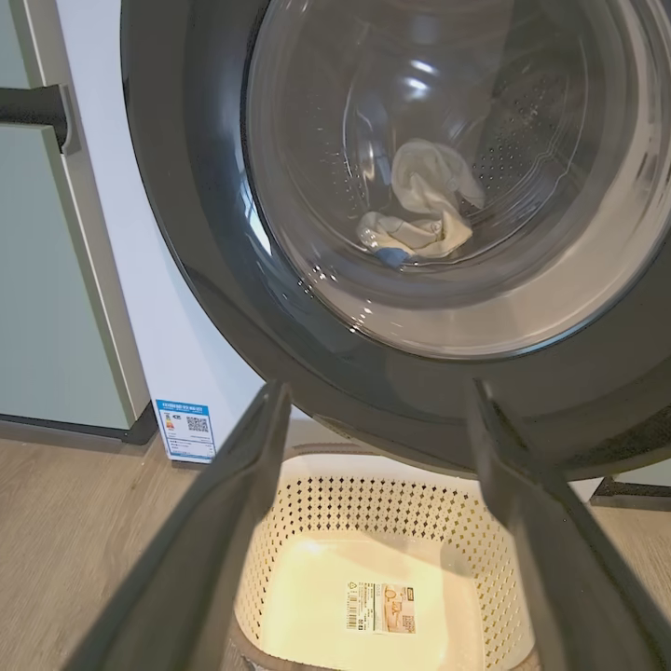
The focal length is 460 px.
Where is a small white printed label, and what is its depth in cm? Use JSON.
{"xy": [378, 607], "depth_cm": 51.3}
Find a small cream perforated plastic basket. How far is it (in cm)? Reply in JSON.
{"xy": [383, 523], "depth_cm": 57.1}
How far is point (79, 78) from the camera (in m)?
0.353
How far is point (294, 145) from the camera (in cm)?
38.4
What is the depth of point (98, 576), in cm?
53.2
